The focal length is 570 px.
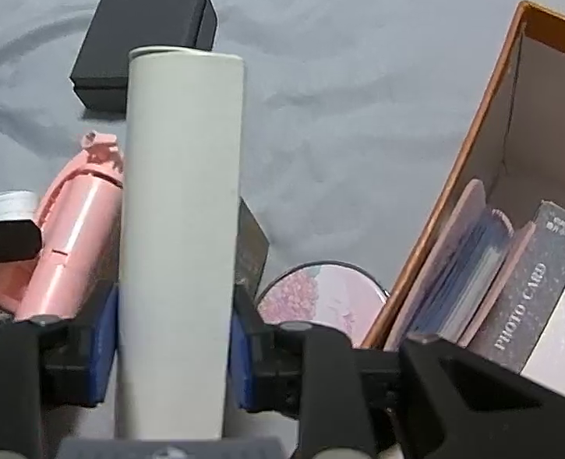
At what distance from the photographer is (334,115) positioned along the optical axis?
11.15 inches

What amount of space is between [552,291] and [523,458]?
0.136 metres

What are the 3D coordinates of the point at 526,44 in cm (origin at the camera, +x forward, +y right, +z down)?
(17.6, 8.3, -5.8)

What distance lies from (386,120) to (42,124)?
197 millimetres

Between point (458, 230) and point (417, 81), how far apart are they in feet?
0.479

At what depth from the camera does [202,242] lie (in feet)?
0.344

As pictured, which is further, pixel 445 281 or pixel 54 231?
pixel 54 231

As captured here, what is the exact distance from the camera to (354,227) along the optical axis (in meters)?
0.259

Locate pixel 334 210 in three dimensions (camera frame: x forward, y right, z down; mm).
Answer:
(264, 24, -9)

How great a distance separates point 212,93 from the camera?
0.336 feet

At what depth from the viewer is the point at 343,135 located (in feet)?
0.912

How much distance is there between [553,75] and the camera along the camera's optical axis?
7.15 inches

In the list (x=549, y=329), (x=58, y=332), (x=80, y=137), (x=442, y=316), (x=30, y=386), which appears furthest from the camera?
(x=80, y=137)

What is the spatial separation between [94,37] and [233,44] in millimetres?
78

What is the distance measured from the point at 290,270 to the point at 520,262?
0.331 feet

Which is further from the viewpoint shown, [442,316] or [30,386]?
[442,316]

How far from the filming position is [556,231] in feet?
0.607

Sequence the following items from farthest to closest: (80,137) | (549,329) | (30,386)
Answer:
(80,137)
(549,329)
(30,386)

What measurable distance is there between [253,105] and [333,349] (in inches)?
8.89

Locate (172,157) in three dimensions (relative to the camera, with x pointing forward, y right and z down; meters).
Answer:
(0.102, -0.019, -0.013)

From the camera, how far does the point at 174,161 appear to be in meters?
0.102

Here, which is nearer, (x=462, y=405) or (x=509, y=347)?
(x=462, y=405)

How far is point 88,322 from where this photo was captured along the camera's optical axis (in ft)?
0.311
